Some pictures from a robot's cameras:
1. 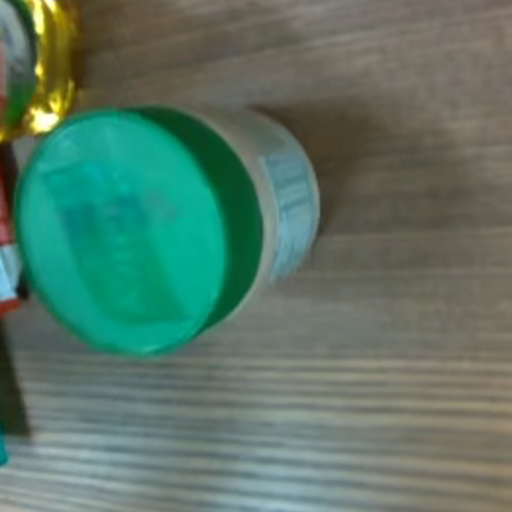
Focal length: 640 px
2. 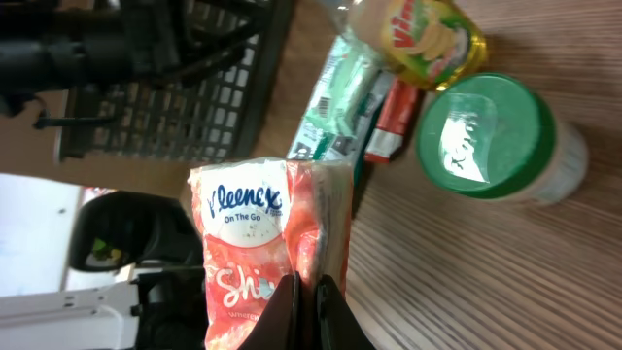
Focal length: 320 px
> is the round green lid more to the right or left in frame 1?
left
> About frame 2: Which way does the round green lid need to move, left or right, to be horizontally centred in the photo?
left
